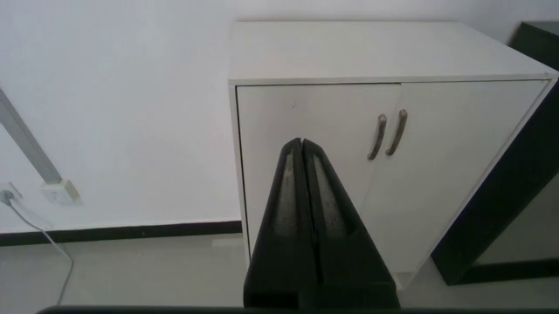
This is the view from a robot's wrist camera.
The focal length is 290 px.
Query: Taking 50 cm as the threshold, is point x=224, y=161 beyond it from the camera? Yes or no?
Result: Yes
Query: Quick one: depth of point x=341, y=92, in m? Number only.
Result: 0.374
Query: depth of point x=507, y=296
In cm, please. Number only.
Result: 88.1
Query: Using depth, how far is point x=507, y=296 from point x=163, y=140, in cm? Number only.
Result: 110.3
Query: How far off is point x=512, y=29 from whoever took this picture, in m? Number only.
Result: 0.618
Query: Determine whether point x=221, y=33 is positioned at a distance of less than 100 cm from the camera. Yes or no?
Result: Yes
